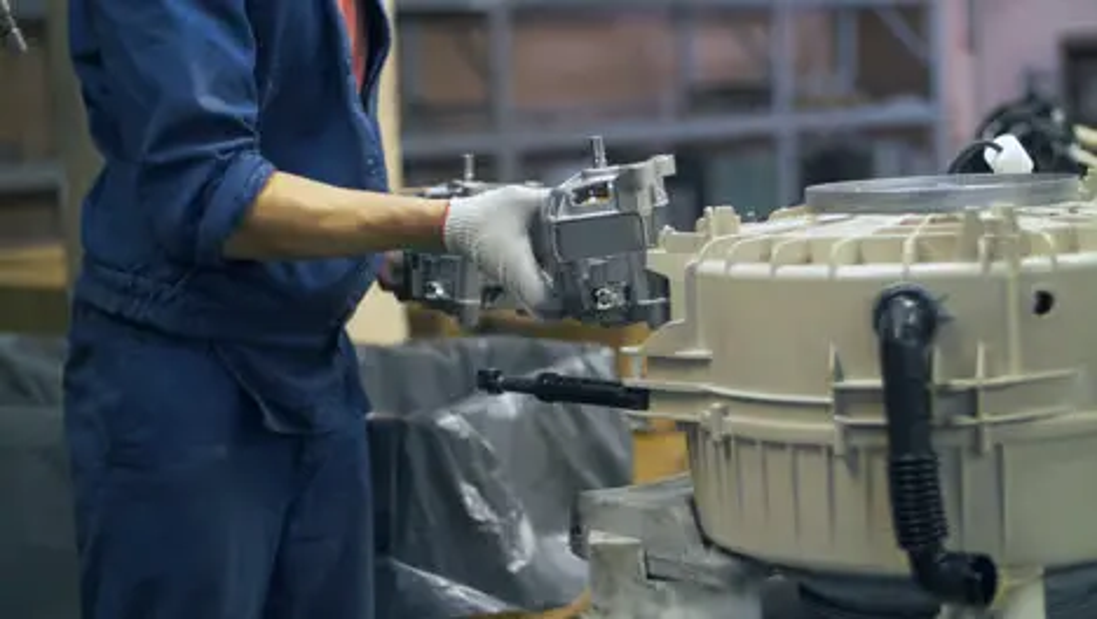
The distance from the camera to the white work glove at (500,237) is 2.78 metres.
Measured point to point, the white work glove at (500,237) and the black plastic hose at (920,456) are 0.61 metres apart.
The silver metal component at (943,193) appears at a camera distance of 2.68 metres.
